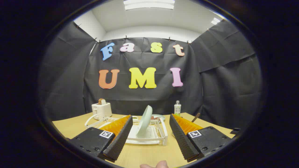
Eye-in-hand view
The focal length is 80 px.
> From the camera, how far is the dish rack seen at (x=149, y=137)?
316 mm
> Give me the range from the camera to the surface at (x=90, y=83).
794 mm
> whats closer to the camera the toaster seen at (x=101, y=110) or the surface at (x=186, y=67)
the toaster seen at (x=101, y=110)
